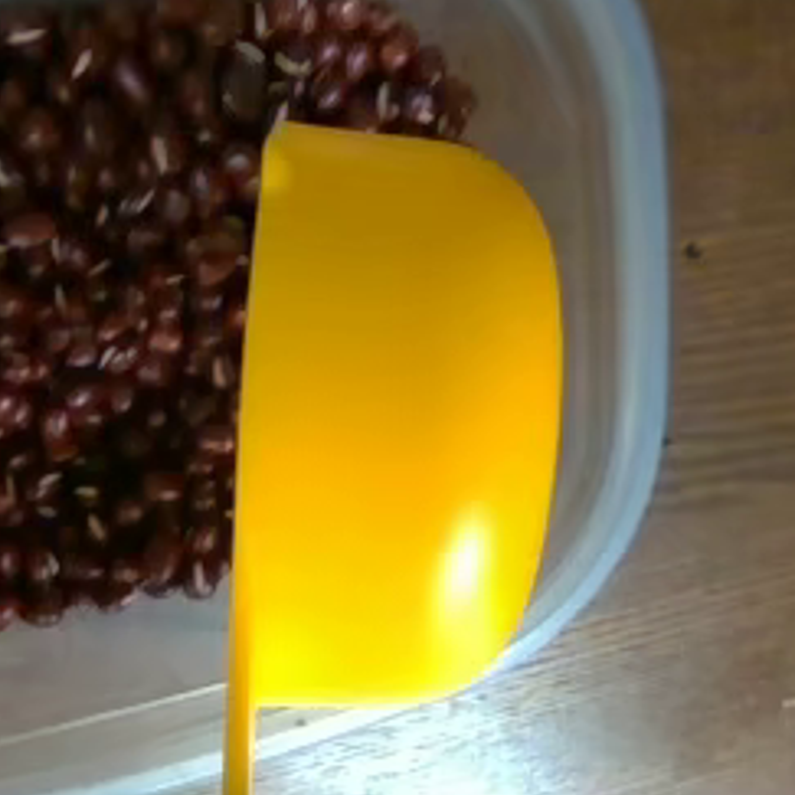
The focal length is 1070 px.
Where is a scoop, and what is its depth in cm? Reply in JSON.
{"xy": [404, 282], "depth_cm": 9.7}
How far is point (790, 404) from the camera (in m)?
0.254
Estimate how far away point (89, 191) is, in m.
0.156
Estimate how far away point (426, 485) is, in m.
0.097
